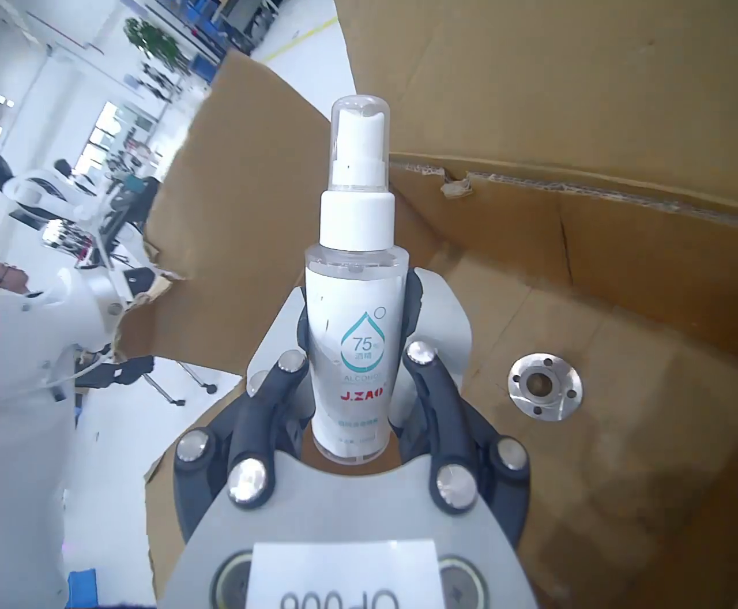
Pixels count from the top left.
Of the cardboard box and the green plant, which one is farther from the camera? Answer in a sentence.
The green plant is farther.
Estimate the true distance between the round metal flange at x=545, y=387 and the green plant at x=153, y=43. Give it in centimetres. Tell me briefly.
Somewhere around 637.4cm.
How far from the camera would you say the round metal flange is? Give it in centimetres. Answer in a sentence.
I'd estimate 22.8cm.
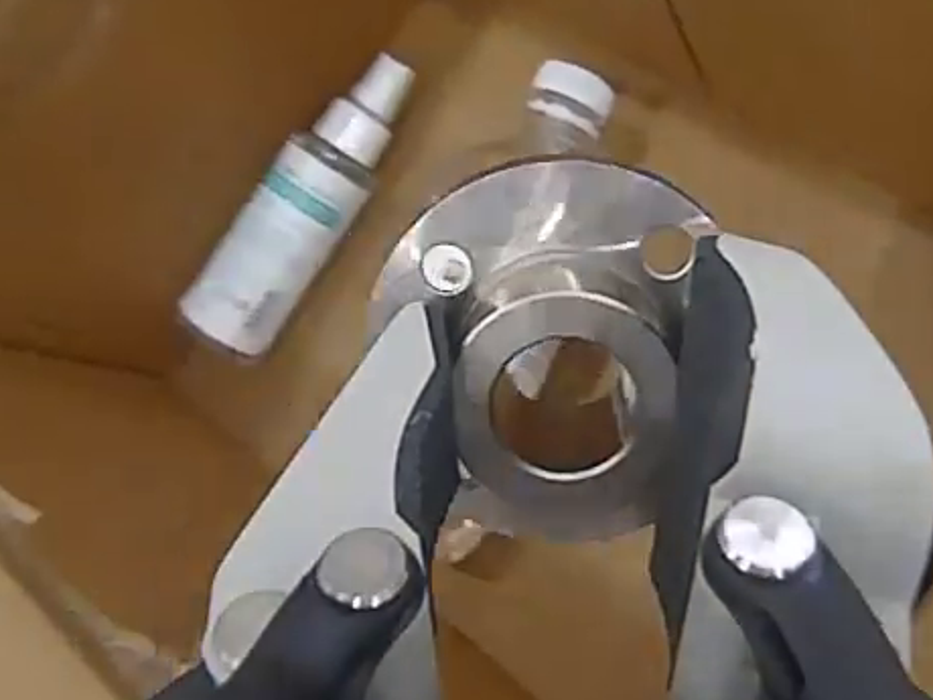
Of the round metal fitting and the spray bottle, which one is farther from the camera? Answer in a sentence.
The spray bottle is farther.
Estimate the true distance between the round metal fitting at x=552, y=400 and the spray bottle at x=299, y=203. Give it in centimetres. Tell me briefly.
Somewhere around 28.4cm.
